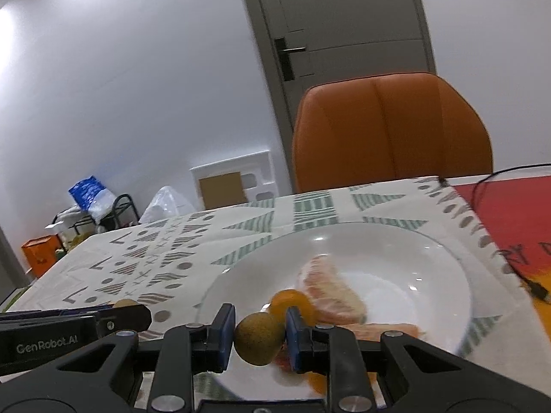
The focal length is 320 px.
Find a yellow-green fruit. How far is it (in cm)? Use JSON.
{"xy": [259, 336], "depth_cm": 11.4}
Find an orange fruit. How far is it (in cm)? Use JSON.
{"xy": [290, 295], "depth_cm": 22.6}
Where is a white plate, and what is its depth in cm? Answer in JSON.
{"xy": [406, 278], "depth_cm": 24.5}
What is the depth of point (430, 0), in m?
1.03
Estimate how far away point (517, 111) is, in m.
0.74
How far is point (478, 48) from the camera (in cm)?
83.3
